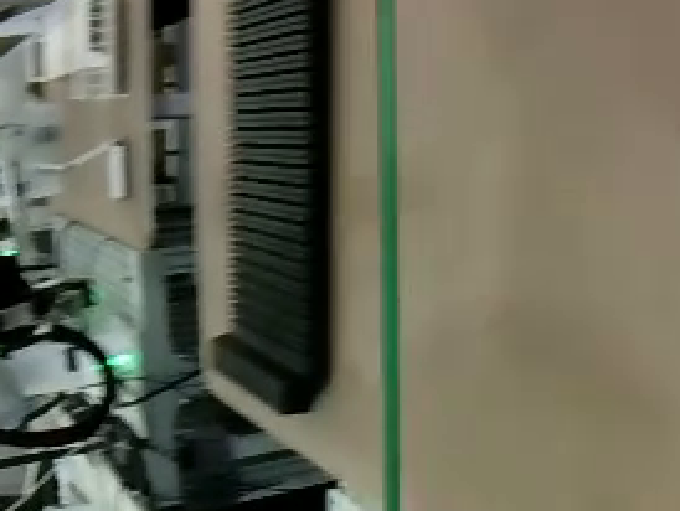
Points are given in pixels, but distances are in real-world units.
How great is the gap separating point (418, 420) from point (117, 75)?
4.742 feet

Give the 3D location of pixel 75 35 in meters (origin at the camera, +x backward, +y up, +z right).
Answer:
(-2.170, 0.569, -0.670)

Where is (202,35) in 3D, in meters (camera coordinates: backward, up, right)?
(-0.980, 0.249, -0.155)

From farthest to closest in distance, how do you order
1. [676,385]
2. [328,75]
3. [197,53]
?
[197,53] > [328,75] > [676,385]

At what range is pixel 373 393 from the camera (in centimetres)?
69.8

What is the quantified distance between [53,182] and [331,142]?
2226 millimetres

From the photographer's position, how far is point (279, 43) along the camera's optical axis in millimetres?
755

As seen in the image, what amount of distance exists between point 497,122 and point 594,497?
0.23 metres

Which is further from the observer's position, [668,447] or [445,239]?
[445,239]

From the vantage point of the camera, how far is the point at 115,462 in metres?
2.13

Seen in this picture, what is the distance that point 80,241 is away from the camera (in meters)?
2.45

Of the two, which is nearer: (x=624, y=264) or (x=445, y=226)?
(x=624, y=264)

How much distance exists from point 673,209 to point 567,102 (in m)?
0.10

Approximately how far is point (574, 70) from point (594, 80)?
1.6 cm

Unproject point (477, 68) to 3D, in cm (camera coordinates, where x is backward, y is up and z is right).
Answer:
(-55.2, 11.9, 8.6)

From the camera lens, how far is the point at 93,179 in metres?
2.15

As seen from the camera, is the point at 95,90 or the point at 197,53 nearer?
the point at 197,53

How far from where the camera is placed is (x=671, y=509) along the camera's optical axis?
427 millimetres

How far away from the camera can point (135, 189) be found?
1.85 m

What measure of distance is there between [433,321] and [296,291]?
0.17 m

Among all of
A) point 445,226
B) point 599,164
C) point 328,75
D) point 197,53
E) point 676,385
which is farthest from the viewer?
point 197,53

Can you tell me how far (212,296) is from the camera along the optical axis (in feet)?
3.25

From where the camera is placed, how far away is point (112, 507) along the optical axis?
2.16m
